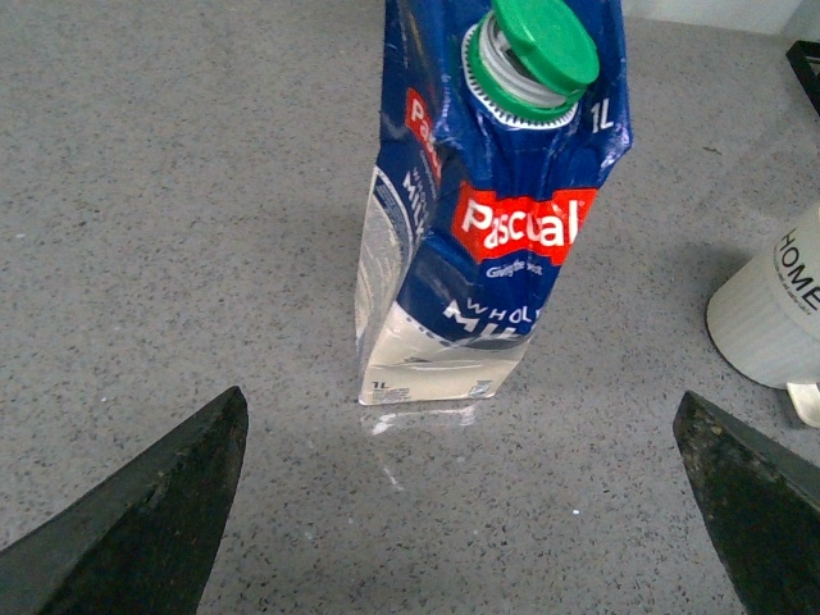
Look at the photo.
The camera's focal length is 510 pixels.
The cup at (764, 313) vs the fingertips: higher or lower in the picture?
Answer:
The cup at (764, 313) is higher in the picture.
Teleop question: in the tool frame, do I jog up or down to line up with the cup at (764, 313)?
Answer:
Shift down.
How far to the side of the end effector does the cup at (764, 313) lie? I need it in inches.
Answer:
Looks like 7 inches right.
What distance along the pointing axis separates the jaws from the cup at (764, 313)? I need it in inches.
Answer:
Estimated 6 inches.
